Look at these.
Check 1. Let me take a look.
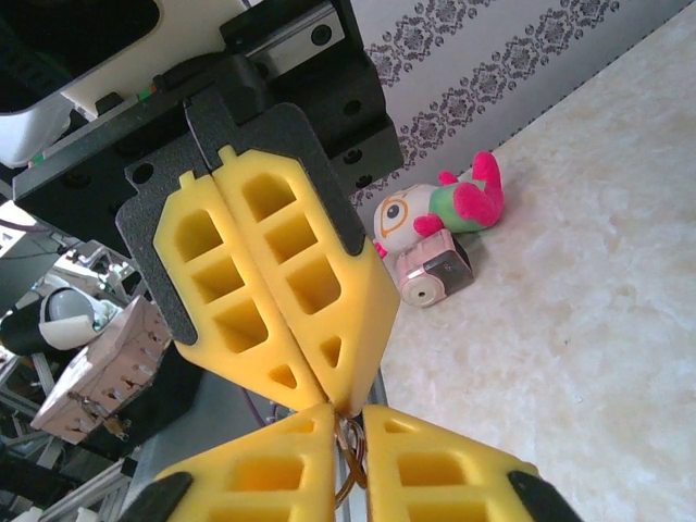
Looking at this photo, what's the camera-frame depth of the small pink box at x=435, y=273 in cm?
50.6
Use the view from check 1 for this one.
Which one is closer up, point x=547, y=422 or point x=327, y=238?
point x=327, y=238
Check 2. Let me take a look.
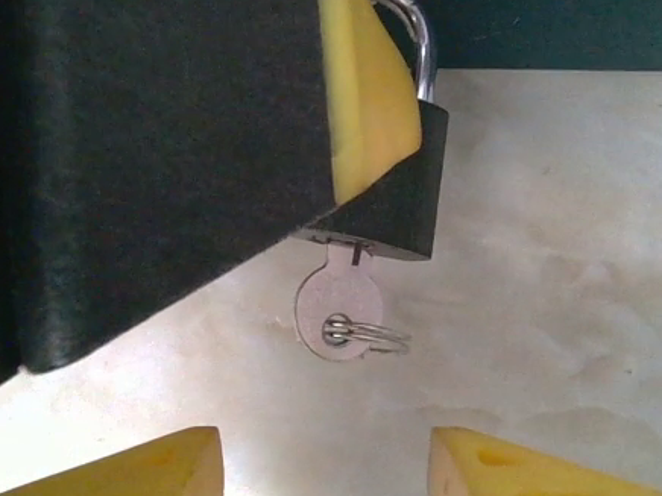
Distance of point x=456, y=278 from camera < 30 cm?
yes
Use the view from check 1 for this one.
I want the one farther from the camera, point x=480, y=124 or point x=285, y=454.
point x=480, y=124
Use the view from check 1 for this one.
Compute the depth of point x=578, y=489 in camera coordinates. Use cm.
30.6
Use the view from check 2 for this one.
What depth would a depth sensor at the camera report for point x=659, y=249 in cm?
13.9
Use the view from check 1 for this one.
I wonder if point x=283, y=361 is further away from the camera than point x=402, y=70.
no
